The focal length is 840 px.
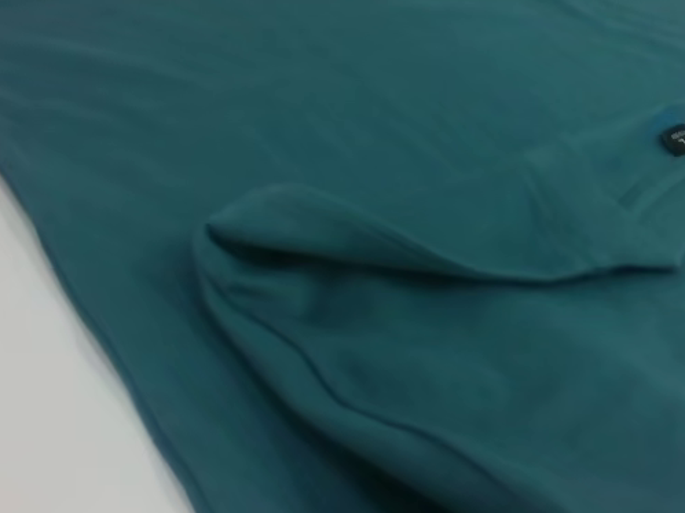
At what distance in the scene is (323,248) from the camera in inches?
11.55

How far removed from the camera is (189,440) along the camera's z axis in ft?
0.765

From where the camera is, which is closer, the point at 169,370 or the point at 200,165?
the point at 169,370

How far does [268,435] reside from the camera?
238 millimetres

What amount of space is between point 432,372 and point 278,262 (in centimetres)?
6.8

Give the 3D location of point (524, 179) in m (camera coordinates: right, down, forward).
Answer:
(0.075, -0.032, 0.345)

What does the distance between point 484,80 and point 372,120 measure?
75 mm

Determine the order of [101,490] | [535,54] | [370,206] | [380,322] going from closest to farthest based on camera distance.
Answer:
[101,490]
[380,322]
[370,206]
[535,54]

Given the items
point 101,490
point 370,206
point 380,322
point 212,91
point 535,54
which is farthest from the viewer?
point 535,54

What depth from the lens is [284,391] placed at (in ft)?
0.809

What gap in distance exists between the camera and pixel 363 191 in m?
0.333

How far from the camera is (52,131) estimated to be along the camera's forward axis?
0.339m

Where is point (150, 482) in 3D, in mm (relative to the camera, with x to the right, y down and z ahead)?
(-51, 60, 224)

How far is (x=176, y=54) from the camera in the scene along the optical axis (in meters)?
0.400

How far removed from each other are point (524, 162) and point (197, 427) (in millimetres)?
188

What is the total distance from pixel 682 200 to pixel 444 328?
0.139m

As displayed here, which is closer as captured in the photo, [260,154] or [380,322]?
[380,322]

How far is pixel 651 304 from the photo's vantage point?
0.300 meters

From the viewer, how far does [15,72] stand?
36.9 centimetres

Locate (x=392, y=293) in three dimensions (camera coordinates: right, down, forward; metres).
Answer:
(0.017, 0.013, 0.287)

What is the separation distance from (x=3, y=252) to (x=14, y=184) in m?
0.032

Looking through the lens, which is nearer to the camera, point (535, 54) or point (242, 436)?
point (242, 436)

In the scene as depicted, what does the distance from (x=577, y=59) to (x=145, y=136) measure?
234mm
